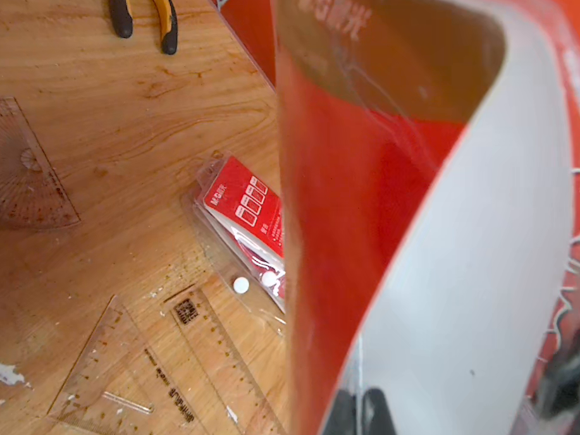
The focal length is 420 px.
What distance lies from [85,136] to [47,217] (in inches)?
2.85

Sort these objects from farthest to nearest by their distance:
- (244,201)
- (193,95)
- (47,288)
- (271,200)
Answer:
1. (193,95)
2. (271,200)
3. (244,201)
4. (47,288)

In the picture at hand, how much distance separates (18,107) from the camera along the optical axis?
0.328m

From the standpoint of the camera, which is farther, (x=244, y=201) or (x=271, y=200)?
(x=271, y=200)

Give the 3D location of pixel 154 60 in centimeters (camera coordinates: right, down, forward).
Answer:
(-13.0, -14.8, 43.4)

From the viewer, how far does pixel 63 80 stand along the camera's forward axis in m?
0.361

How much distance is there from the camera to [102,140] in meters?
0.358

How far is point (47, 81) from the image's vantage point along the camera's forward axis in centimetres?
35.1

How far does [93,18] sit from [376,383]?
0.425 metres

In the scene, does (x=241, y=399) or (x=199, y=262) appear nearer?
(x=241, y=399)

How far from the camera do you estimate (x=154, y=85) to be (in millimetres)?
419

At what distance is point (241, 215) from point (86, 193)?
0.374 ft

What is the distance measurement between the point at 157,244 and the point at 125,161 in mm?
70

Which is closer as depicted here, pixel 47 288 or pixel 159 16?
pixel 47 288

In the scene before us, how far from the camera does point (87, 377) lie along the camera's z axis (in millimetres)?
280

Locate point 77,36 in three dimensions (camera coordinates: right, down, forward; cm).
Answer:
(-18.1, -15.0, 39.0)

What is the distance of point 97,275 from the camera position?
1.017 ft

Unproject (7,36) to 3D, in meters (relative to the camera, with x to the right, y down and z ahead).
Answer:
(-0.209, -0.130, 0.347)

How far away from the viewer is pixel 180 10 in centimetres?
49.9

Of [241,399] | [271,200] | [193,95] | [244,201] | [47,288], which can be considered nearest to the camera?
[47,288]

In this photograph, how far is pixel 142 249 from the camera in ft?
1.106

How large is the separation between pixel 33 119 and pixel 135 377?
18.4cm

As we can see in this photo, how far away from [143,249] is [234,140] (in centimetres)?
16.2
